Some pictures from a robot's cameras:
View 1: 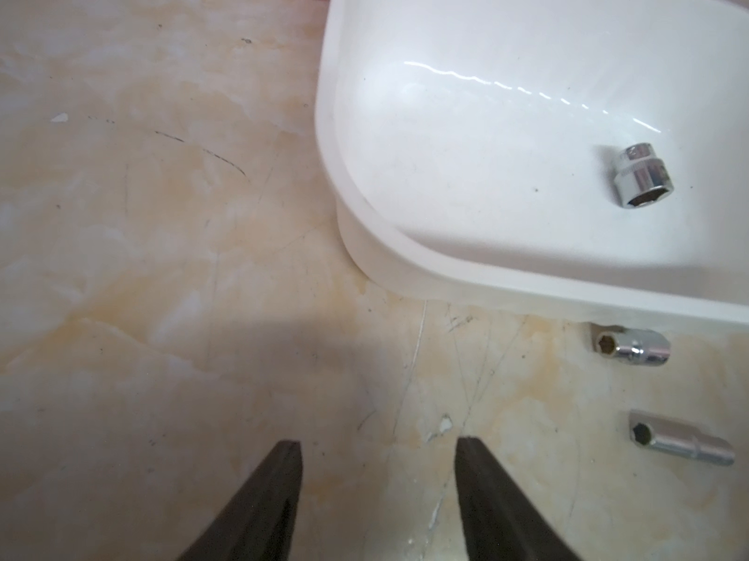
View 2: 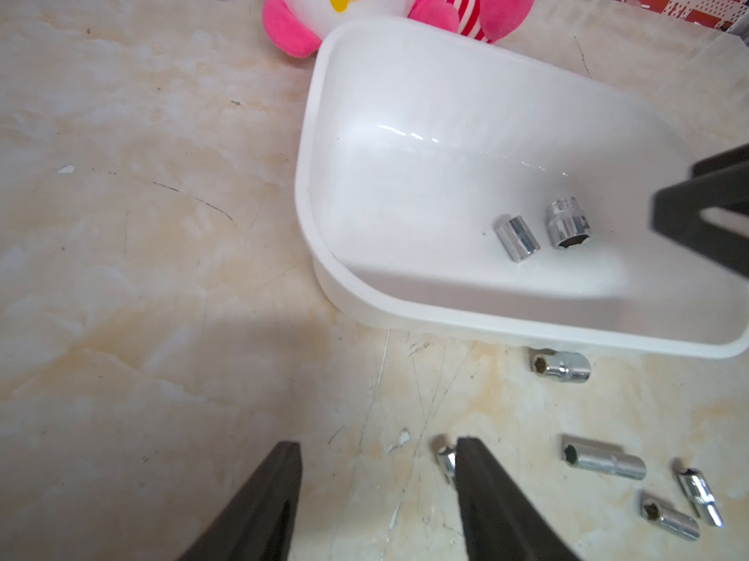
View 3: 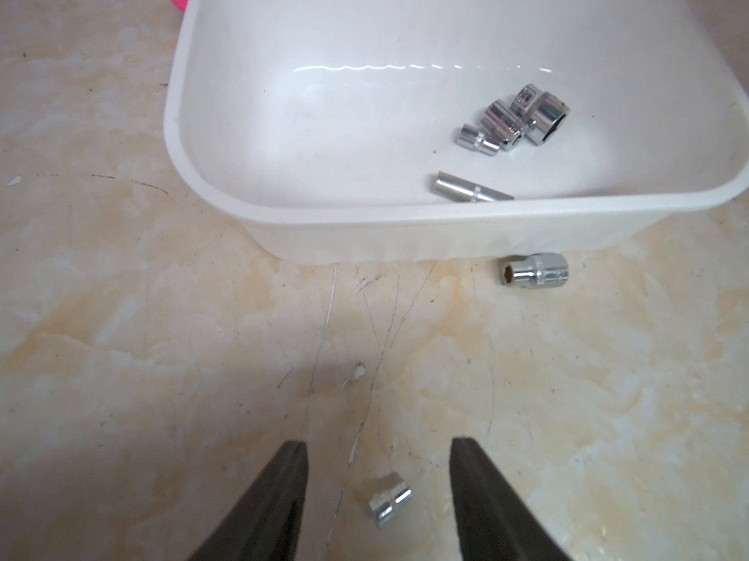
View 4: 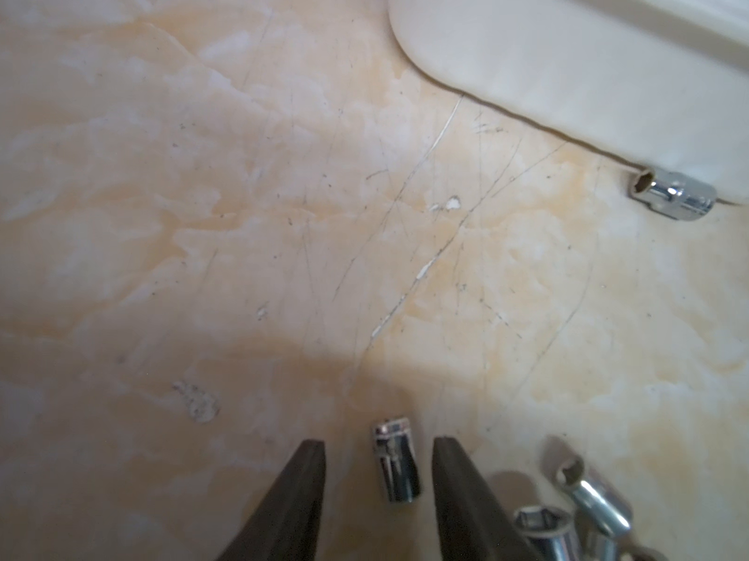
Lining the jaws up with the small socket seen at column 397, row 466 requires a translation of 0.006 m to the right and 0.006 m down.
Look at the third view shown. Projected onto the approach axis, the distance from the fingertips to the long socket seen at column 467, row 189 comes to 0.129 m.
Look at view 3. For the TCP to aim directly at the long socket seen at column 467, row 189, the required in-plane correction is 0.055 m to the right and 0.046 m up.
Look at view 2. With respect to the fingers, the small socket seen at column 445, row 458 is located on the right.
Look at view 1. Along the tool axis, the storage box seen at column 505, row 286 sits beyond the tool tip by 0.016 m.
